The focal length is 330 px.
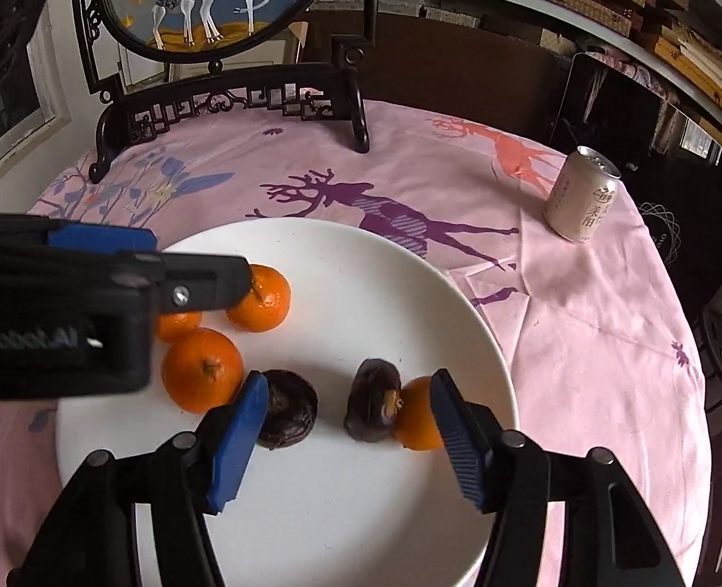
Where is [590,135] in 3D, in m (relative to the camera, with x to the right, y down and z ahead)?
(0.675, -0.460, 0.693)

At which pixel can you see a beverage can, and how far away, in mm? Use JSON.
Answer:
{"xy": [583, 195], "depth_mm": 247}

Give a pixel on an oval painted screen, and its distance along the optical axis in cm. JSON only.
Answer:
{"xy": [229, 97], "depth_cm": 34.7}

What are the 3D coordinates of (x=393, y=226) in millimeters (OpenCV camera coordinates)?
(27, -56, 267)

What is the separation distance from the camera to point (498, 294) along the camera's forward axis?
224mm

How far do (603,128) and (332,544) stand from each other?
107.6 cm

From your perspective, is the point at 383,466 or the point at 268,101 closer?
the point at 383,466

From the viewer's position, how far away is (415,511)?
135mm

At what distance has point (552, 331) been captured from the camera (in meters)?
0.208

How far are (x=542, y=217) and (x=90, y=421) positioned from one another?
42.3 centimetres

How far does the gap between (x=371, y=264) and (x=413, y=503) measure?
5.72 inches

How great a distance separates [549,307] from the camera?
0.218m

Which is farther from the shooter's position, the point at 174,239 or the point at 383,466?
the point at 174,239

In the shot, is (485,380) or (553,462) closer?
(553,462)

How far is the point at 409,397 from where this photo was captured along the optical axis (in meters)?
0.139

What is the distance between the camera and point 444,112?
0.890 metres

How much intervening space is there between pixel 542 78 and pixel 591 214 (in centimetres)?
76.1

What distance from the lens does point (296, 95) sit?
1.192 ft

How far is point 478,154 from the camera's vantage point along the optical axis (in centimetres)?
38.0

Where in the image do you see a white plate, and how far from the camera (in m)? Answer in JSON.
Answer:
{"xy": [335, 530], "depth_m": 0.128}

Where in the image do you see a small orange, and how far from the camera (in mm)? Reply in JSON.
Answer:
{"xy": [416, 414], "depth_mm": 135}
